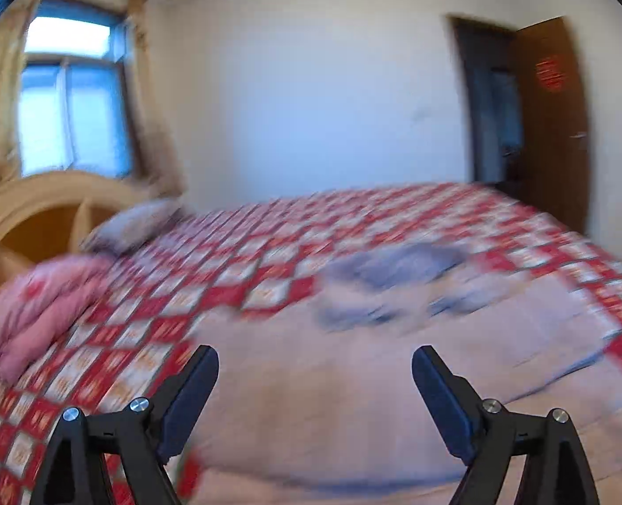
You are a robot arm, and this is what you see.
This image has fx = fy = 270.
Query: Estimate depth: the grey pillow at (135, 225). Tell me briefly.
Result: The depth of the grey pillow at (135, 225) is 1.090m.
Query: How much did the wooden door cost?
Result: The photo can't show what the door cost, so I can't tell.
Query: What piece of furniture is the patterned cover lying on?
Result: The patterned cover is lying on the bed.
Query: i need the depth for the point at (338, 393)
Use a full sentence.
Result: The range from the camera to the point at (338, 393) is 0.242m.
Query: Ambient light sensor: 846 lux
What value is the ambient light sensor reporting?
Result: The ambient light sensor is reporting 846 lux.
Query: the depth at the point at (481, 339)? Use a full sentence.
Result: The distance between the lens and the point at (481, 339) is 0.271m.
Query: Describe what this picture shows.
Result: A bedroom with a bed under a red and white checked cover, pale folded cloth on top, a curtained window on the left and an open brown door on the right, seen past two dark gripper fingers.
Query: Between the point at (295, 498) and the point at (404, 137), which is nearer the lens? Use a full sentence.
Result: When the point at (404, 137) and the point at (295, 498) are compared by distance to the camera, the closer is the point at (295, 498).
